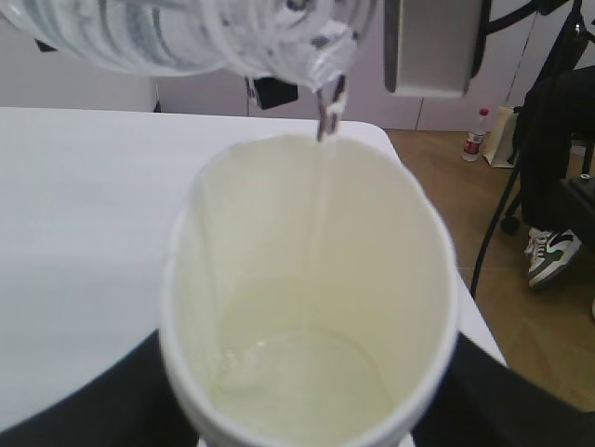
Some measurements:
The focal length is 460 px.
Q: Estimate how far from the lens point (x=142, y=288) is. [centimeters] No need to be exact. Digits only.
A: 28
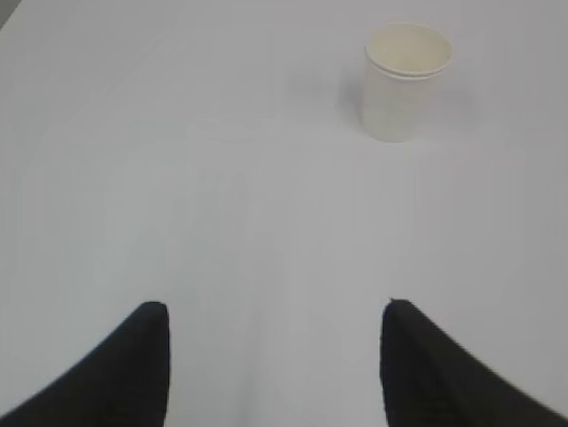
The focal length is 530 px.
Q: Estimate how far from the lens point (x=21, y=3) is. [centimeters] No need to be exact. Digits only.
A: 61
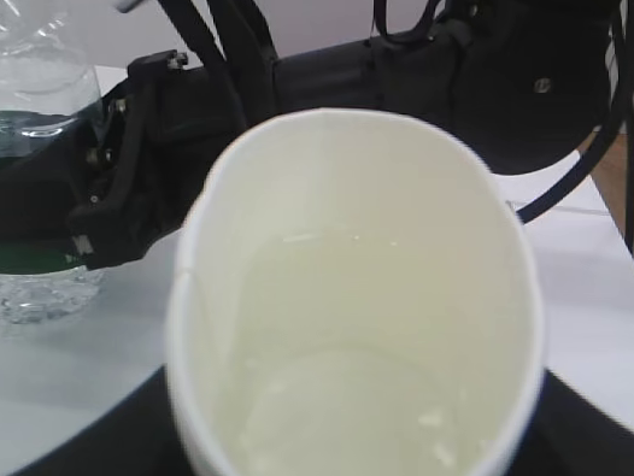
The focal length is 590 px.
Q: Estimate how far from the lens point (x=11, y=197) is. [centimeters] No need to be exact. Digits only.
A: 21
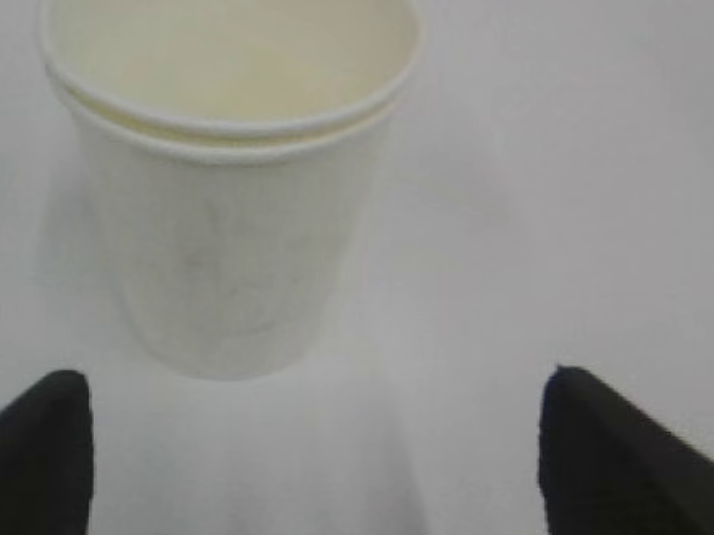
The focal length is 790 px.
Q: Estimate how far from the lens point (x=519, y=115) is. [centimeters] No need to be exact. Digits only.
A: 27
